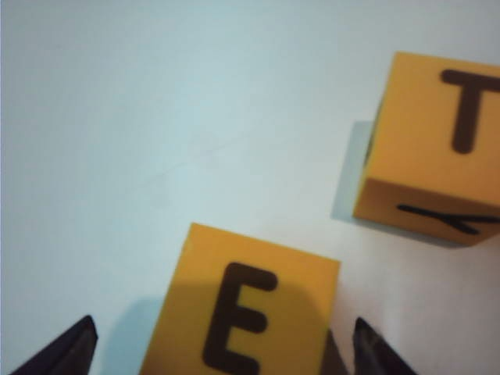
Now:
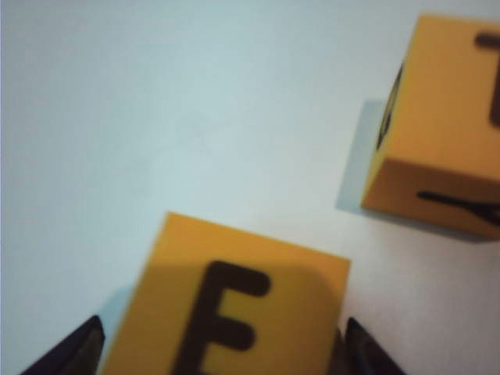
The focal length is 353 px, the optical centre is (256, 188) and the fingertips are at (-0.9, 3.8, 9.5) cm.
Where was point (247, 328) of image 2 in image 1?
[260, 315]
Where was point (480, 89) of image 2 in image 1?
[444, 119]
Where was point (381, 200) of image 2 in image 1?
[368, 211]
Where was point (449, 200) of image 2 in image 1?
[424, 212]
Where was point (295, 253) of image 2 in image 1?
[296, 256]
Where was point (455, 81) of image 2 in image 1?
[424, 112]
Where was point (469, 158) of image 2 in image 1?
[434, 179]
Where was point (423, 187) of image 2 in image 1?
[401, 201]
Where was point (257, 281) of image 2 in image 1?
[267, 279]
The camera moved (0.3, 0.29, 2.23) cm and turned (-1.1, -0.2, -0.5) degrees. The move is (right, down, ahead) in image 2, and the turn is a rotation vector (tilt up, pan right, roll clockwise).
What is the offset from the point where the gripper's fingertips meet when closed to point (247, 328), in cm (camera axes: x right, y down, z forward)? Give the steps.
Match in image 1: (260, 315)
Lens distortion: small
Corrected for the turn = (260, 315) rotated by (1.1, 0.2, 0.5) degrees = (260, 307)
Parallax in y = 307 - 328 = -21 px
Pixels from centre = 307 - 188 = 119 px
Depth = (focal length * move down - pixels from centre * move ahead) / parallax = (353 * 0.29 - 119 * 2.23) / (-21) = (102.37 - 265.37) / (-21) = -163 / (-21) = 7.8 cm
Right of the camera = (x - centre x) * depth / focal length = (247 - 256) * 7.8 / 353 = -0.2 cm
Down from the camera = (y - centre y) * depth / focal length = (328 - 188) * 7.8 / 353 = 3.1 cm
From the fingertips = (right, down, depth) - fingertips = (-0.2, 3.1, 7.8) - (-0.9, 3.8, 9.5) = (0.7, -0.7, -1.7) cm
Between the fingers? maybe
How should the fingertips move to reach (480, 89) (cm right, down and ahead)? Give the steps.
Match in image 1: (444, 119)
Lens distortion: small
Corrected for the turn = (444, 119) rotated by (1.1, 0.2, 0.5) degrees = (447, 113)
Parallax in x = 447 - 480 = -33 px
Pixels from centre = 447 - 256 = 191 px
Depth = (focal length * move right - pixels from centre * move ahead) / parallax = (353 * 0.3 - 191 * 2.23) / (-33) = (105.9 - 425.93) / (-33) = -320.03 / (-33) = 9.7 cm
Right of the camera = (x - centre x) * depth / focal length = (480 - 256) * 9.7 / 353 = 6.2 cm
Down from the camera = (y - centre y) * depth / focal length = (89 - 188) * 9.7 / 353 = -2.7 cm
From the fingertips = (right, down, depth) - fingertips = (6.2, -2.7, 9.7) - (-0.9, 3.8, 9.5) = (7.1, -6.5, 0.2) cm
Between the fingers? no
